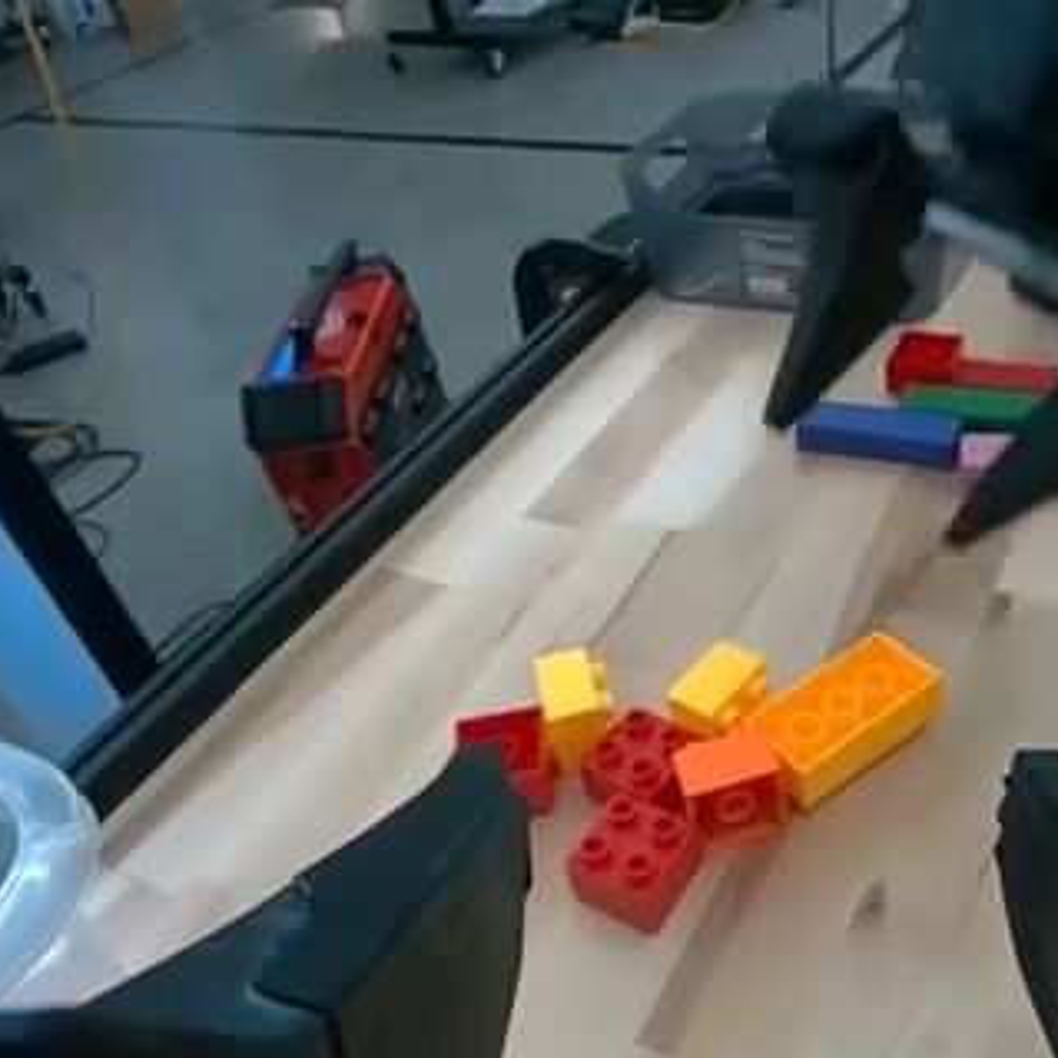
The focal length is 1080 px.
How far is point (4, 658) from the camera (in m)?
1.213
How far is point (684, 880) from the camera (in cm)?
34.5
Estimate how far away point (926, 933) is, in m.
0.325
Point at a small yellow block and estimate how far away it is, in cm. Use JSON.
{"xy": [721, 684], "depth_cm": 36.8}
